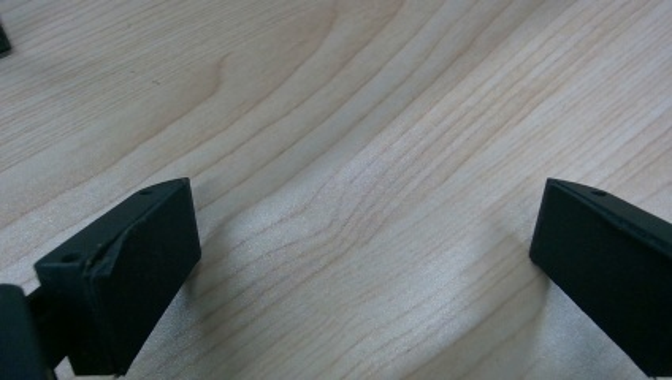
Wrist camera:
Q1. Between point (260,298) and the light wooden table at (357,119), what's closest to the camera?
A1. point (260,298)

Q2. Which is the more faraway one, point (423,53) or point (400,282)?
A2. point (423,53)

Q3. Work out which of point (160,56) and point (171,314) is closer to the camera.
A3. point (171,314)

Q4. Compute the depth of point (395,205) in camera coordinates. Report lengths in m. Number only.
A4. 0.143

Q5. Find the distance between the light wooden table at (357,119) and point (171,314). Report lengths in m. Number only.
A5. 0.111

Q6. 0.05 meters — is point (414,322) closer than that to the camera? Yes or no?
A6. No

